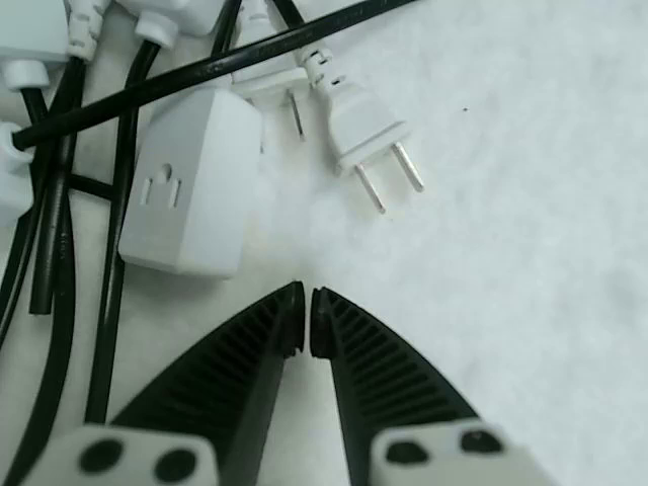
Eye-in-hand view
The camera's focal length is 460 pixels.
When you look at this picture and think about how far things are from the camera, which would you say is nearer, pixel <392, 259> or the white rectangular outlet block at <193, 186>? The white rectangular outlet block at <193, 186>.
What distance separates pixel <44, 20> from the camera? 13.1 centimeters.
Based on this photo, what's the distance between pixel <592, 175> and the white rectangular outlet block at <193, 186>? 11.1 centimeters.
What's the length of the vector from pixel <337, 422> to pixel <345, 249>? 4.9 centimeters.
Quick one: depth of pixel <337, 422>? 13.1 centimeters.
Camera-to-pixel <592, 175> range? 13.3 centimeters.
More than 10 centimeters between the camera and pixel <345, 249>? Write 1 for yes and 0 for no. 1
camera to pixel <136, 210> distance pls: 12.2 centimeters.
